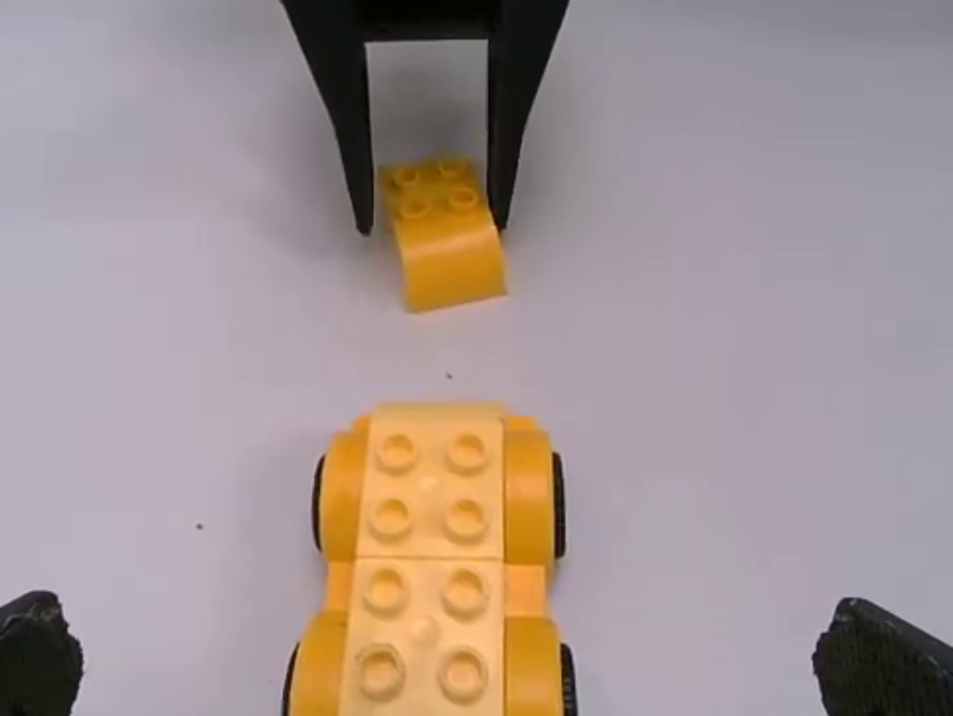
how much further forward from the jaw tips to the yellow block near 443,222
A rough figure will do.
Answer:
7in.
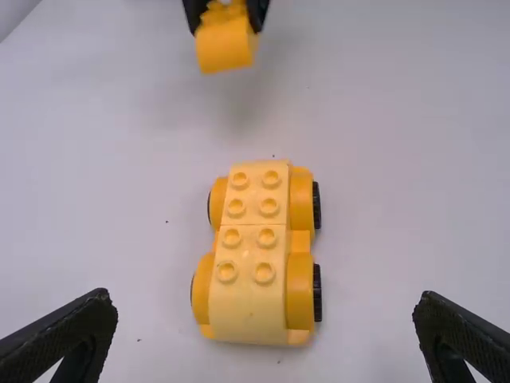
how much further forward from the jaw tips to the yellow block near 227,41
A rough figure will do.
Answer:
5in.
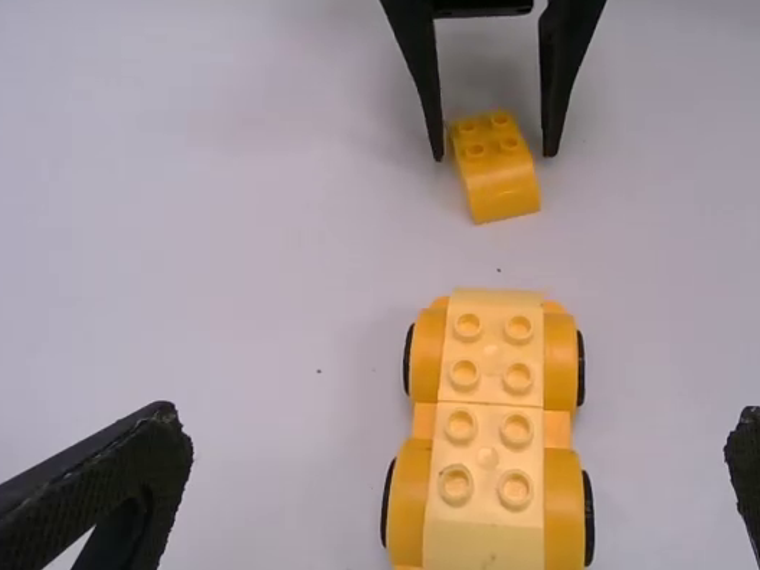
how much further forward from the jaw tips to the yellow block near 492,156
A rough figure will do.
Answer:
7in.
